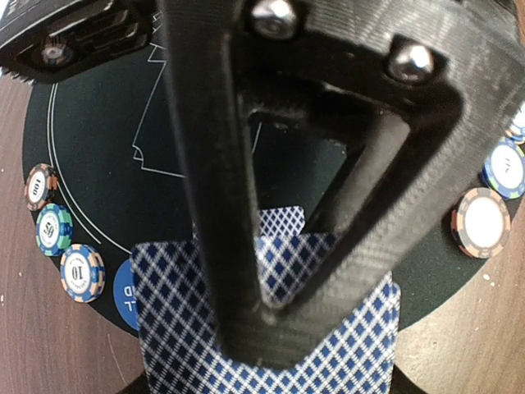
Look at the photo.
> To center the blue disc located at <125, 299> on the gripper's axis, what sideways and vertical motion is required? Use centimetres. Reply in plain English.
Shift 9.3 cm left and 3.0 cm down.
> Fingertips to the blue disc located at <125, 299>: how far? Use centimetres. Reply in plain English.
10.9 cm in a straight line.
